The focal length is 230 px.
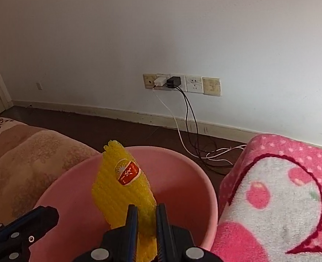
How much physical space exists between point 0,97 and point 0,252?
3195 mm

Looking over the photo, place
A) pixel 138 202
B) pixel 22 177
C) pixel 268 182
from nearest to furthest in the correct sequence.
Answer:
1. pixel 138 202
2. pixel 268 182
3. pixel 22 177

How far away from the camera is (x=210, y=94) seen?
3.409ft

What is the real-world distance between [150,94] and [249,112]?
1.802 feet

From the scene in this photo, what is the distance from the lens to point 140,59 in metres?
1.150

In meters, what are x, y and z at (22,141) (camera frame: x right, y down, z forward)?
(-0.289, 0.016, 0.410)

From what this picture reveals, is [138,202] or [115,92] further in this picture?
[115,92]

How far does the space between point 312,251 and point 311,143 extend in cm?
88.6

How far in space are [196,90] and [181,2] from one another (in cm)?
42.9

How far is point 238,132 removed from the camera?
41.65 inches

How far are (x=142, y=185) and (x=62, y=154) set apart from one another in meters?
0.293

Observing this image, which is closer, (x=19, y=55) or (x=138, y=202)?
(x=138, y=202)

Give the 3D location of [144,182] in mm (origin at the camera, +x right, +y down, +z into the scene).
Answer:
(-10, 31, 133)

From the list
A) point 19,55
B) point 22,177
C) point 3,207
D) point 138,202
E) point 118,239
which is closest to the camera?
point 118,239

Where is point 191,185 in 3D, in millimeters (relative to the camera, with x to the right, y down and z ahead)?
(36, 63, 259)

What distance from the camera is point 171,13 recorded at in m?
0.909

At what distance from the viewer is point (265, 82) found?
2.804 feet

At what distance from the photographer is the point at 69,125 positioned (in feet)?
5.339

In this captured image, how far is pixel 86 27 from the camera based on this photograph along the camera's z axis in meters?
1.208

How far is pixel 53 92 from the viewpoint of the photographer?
184.6cm

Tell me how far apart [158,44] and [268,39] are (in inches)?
20.34

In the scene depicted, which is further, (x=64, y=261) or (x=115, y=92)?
(x=115, y=92)

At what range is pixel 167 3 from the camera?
0.885 m
